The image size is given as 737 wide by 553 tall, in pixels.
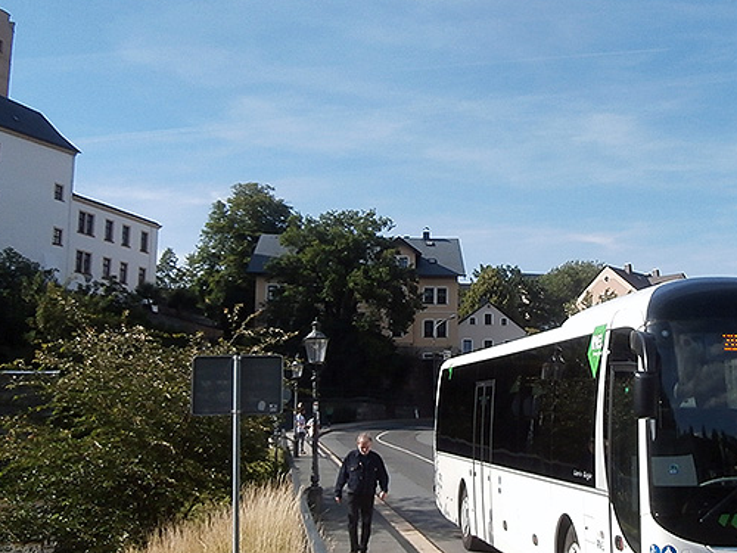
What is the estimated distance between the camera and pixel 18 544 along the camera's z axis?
17.2m

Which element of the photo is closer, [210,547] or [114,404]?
[210,547]

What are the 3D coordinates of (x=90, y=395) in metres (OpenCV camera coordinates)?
(-4.03, 1.75, 17.63)

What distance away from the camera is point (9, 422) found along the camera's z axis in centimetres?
1805

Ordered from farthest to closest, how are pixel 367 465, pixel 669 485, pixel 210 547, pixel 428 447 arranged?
pixel 428 447 → pixel 367 465 → pixel 210 547 → pixel 669 485

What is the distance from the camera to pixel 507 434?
14.0 meters

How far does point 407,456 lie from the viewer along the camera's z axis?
152 feet

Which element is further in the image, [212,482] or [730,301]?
[212,482]

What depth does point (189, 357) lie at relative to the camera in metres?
19.0

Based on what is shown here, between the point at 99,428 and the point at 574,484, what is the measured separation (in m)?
8.74

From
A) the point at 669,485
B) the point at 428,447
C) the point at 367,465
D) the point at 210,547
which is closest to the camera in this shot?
the point at 669,485

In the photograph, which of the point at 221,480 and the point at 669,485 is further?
the point at 221,480

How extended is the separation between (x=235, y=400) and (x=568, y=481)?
3.58 meters

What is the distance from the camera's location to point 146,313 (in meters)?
79.8

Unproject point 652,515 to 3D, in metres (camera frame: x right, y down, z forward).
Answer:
(2.20, 1.86, 8.75)

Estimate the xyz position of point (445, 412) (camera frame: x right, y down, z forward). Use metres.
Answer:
(1.31, 2.28, 19.29)

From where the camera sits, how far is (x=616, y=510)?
939 cm

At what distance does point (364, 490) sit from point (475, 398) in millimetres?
1990

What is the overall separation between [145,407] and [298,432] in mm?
25351

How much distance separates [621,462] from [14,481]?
1072cm

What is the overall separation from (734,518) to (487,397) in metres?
6.85

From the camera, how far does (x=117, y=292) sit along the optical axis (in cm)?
8009

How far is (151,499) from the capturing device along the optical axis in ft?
56.2
